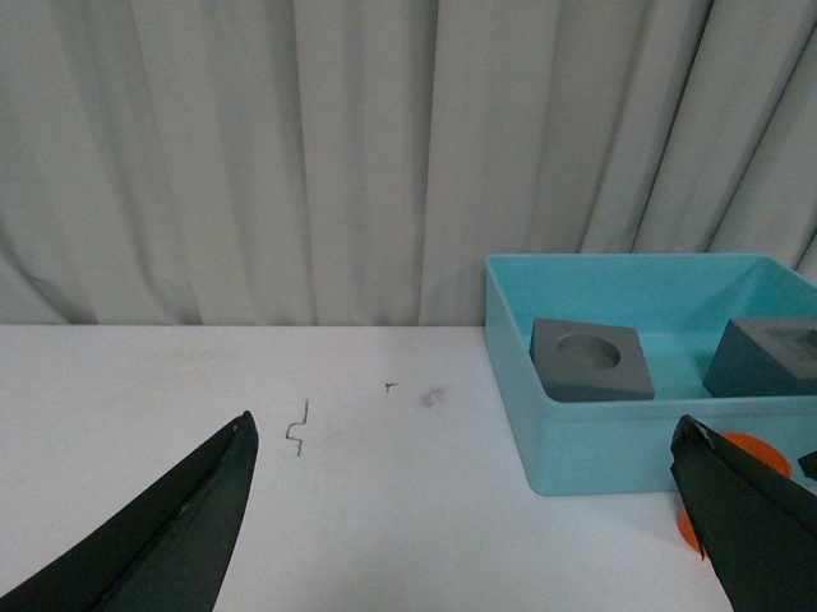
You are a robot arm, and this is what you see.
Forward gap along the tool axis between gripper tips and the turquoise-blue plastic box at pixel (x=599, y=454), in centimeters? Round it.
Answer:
19 cm
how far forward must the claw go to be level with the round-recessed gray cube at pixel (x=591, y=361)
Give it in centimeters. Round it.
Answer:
27 cm
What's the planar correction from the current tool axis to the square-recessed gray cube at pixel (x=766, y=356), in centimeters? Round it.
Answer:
right: 29 cm, down: 18 cm
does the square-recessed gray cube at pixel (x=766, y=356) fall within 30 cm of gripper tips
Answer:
no
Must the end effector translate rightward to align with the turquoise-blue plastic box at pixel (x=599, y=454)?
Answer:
yes
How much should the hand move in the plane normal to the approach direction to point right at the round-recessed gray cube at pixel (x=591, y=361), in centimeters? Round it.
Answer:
right: 15 cm, down: 18 cm
